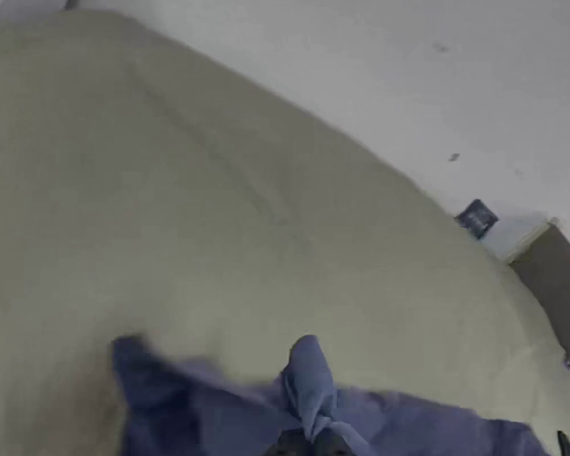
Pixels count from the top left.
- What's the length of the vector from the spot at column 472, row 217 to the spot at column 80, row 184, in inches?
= 56.7
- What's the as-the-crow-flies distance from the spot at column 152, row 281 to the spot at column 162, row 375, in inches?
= 3.5
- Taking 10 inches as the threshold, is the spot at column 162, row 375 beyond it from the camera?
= no
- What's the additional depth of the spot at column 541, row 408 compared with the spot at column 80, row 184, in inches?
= 7.7
